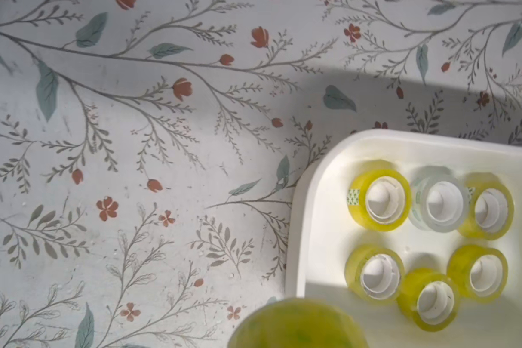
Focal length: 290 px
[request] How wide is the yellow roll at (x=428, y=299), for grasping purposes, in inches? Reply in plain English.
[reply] Measured across, the yellow roll at (x=428, y=299) comes to 2.0 in.
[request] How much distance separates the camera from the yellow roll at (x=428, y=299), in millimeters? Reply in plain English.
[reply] The yellow roll at (x=428, y=299) is at a depth of 267 mm.
